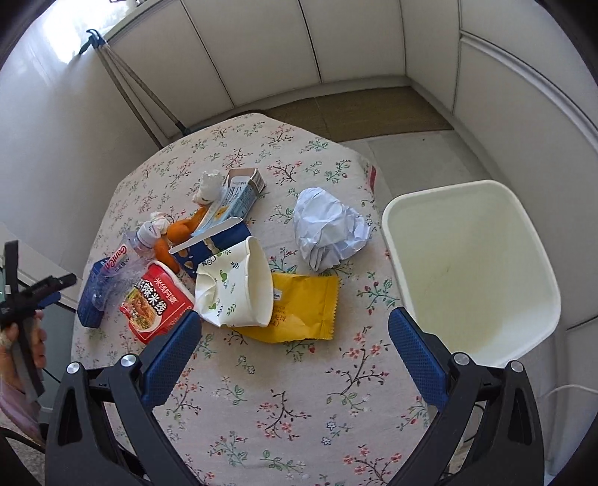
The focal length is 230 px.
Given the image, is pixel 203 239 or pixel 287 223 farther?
pixel 287 223

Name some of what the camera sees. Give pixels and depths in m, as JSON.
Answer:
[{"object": "crushed paper cup", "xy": [239, 288], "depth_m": 0.200}, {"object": "white bin", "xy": [475, 277], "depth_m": 0.294}, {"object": "small milk carton", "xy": [241, 191], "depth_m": 0.290}, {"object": "crumpled white paper ball", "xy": [327, 232], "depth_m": 0.198}, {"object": "red noodle bowl", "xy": [159, 301], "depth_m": 0.234}, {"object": "yellow wrapper", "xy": [303, 310], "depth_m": 0.216}]

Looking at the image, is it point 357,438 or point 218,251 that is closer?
point 357,438

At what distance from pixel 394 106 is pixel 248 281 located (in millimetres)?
902

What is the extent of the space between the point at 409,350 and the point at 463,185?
25.6cm

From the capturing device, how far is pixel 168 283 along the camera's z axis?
245 millimetres

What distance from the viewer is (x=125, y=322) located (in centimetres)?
29.4

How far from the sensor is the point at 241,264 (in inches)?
8.37

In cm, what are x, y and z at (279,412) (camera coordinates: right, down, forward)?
(-1.5, 16.5, 18.7)

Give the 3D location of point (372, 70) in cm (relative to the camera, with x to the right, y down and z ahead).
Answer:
(33.9, -77.2, 74.2)

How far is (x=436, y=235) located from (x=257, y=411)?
0.319 meters

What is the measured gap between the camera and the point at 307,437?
0.167 meters

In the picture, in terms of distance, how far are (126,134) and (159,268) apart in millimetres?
812

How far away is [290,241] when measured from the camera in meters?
0.272

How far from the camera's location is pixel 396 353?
0.184m

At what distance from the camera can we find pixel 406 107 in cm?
70.8

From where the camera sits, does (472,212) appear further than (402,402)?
Yes

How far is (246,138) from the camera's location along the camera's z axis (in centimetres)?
39.8
